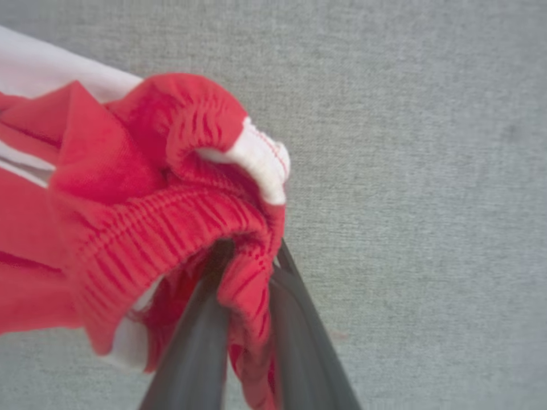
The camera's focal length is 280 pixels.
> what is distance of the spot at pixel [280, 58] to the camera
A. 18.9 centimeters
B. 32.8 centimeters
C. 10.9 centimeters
C
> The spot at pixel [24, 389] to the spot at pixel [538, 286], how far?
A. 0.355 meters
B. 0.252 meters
B
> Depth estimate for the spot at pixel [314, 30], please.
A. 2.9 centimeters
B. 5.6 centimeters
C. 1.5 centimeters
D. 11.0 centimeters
D
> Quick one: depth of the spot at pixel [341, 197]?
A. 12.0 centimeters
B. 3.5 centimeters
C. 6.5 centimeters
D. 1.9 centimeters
A
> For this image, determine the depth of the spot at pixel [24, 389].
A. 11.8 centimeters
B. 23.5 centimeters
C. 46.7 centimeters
A
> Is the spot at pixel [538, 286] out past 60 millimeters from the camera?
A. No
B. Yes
B
